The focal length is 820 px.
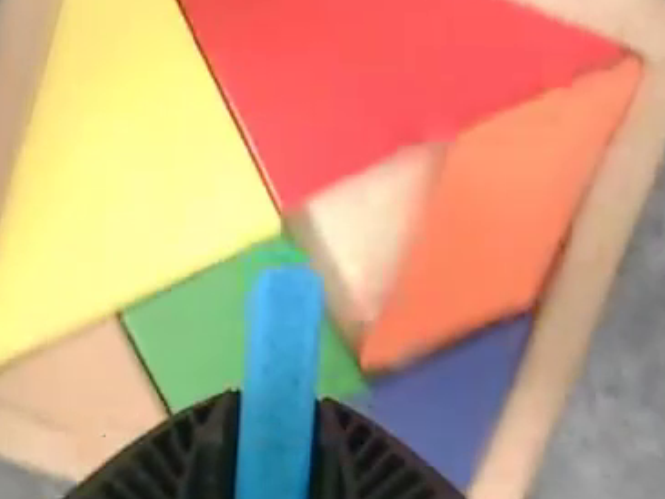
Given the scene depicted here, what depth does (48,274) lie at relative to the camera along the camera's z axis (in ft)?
0.51

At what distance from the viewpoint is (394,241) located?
0.523ft

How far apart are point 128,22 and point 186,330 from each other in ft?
0.19

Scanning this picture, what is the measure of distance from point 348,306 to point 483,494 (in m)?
0.05

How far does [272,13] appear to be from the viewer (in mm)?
150

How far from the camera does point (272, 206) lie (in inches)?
6.05

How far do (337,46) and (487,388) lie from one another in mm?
71

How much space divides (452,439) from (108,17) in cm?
10.2

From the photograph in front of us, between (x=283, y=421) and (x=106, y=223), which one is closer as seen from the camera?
(x=283, y=421)

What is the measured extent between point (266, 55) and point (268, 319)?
5.8cm

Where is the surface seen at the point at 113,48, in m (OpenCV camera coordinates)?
(-0.040, -0.036, 0.151)

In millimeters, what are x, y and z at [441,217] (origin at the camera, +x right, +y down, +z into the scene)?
(21, -6, 155)

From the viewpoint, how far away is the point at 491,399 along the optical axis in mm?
159

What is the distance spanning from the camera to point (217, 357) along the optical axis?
0.512 ft

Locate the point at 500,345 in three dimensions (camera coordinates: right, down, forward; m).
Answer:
(0.032, 0.019, 0.158)

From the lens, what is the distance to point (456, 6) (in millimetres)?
150

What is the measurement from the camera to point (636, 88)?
0.15m

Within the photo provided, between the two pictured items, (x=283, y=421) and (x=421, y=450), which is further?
(x=421, y=450)

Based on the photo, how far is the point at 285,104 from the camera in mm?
152

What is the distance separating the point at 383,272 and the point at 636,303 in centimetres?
5.2
